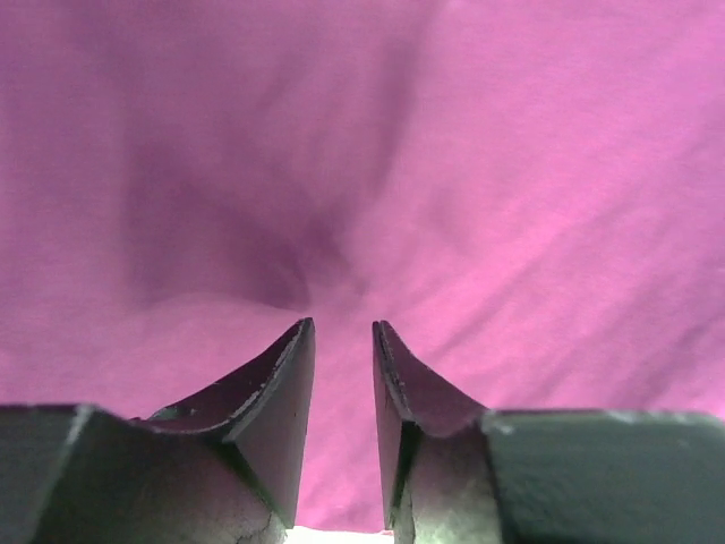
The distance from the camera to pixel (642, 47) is 12 cm.
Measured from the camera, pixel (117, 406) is 17 cm away.
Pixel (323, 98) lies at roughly 11 cm from the camera.
